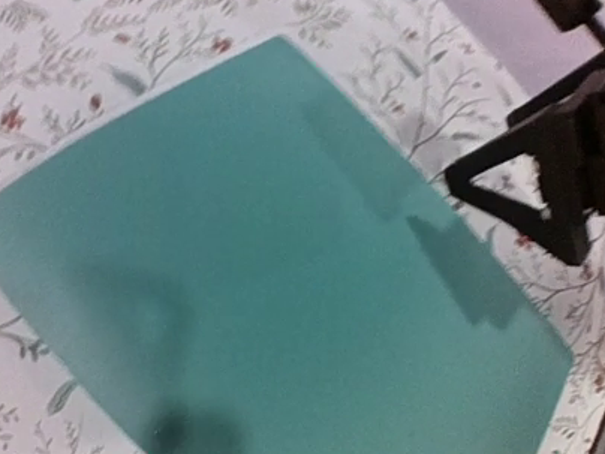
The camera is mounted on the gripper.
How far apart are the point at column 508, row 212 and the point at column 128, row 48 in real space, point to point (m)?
0.229 metres.

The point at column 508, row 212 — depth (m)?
0.222 metres.

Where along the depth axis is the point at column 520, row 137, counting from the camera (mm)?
189 millimetres.

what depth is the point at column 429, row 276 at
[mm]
300 millimetres.

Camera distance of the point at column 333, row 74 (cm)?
33.6 centimetres.

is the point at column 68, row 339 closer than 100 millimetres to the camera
No.

